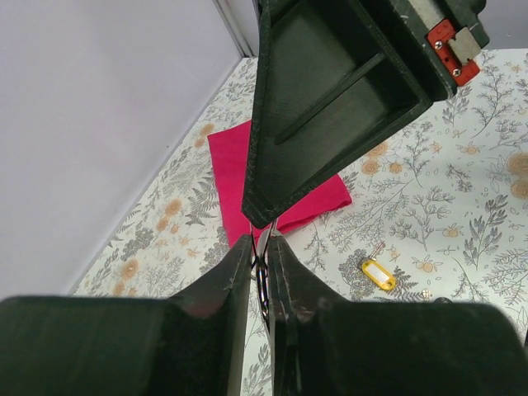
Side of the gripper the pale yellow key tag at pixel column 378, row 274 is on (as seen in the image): right
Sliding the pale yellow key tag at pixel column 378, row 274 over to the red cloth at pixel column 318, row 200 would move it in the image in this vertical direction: up.
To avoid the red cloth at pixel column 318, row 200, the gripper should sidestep left.
